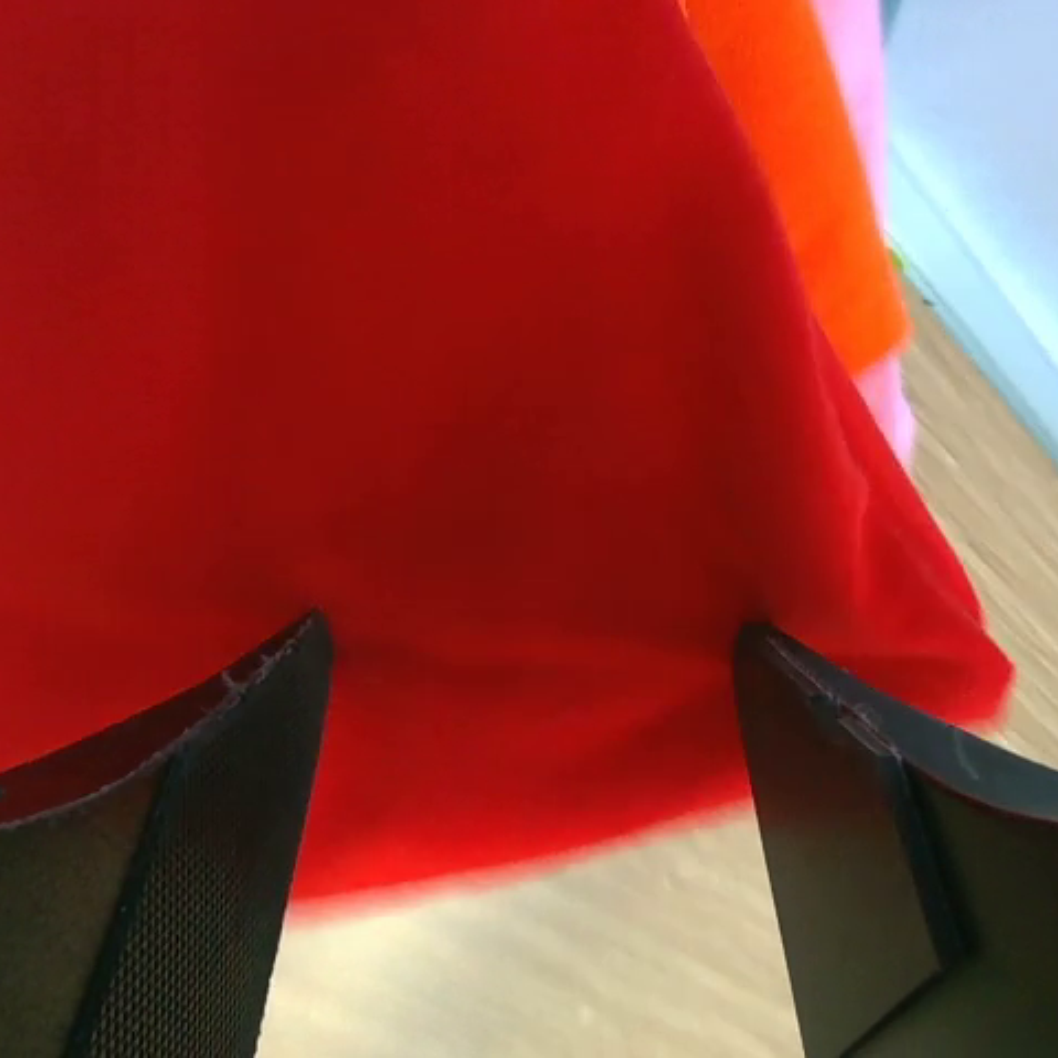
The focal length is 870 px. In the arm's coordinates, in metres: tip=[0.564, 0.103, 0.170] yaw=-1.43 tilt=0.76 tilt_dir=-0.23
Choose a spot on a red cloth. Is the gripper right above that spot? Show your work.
Red cloth: pixel (389, 314)
Spot straight below the gripper: (530, 631)
Error right in the picture ≈ -0.023 m
Error up in the picture ≈ 0.055 m
Picture right, in the arm's axes = (cos(yaw), sin(yaw)) = (cos(-1.43), sin(-1.43)) = (0.140, -0.990)
Picture up, in the arm's axes = (-sin(yaw), cos(yaw)) = (0.990, 0.140)
Move = error right × picture right + error up × picture up = -0.023 × (0.140, -0.990) + 0.055 × (0.990, 0.140) = (0.051, 0.030) m
Target = tip + move = (0.564, 0.103) + (0.051, 0.030) = (0.615, 0.133) m
Length of the move = √(0.051² + 0.030²) = 0.059 m
Lined up (within 0.02 m)? 0.059 ≥ 0.02, so no
